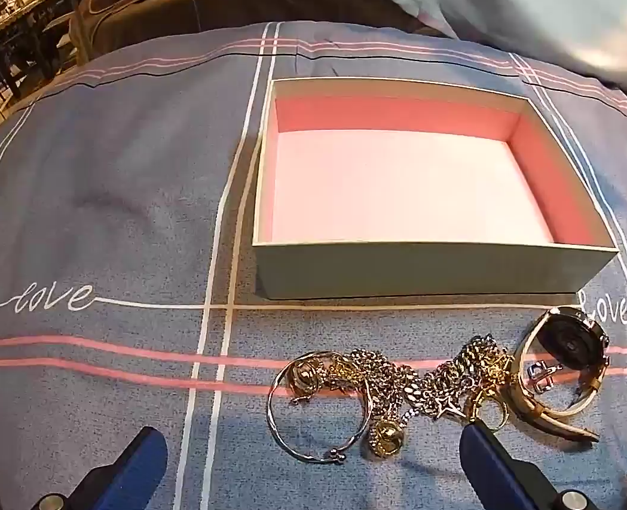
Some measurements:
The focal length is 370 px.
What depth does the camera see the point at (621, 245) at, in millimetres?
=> Around 230 mm
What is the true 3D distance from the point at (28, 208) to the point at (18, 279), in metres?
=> Around 0.079 m
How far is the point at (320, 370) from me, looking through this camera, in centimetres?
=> Around 17.3 cm
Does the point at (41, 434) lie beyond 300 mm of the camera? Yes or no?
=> No
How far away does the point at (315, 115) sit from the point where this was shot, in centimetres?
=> Around 26.4 cm
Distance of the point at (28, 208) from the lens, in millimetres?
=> Around 247 mm
